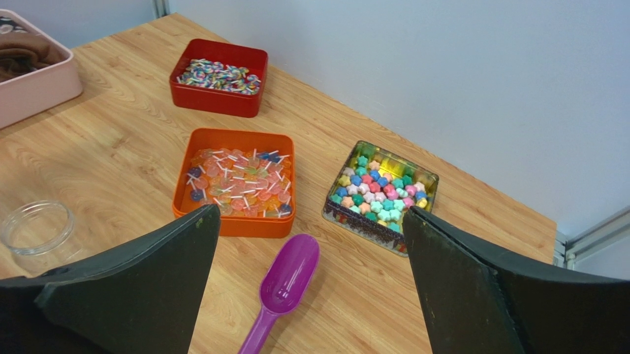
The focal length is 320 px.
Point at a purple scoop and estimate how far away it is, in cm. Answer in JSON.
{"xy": [292, 269], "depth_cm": 45.5}
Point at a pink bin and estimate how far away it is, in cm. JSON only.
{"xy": [51, 84], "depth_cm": 57.8}
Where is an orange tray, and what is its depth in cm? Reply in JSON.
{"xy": [243, 226], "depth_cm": 48.9}
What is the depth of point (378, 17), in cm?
61.1
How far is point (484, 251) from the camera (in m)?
0.089
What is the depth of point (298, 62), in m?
0.783
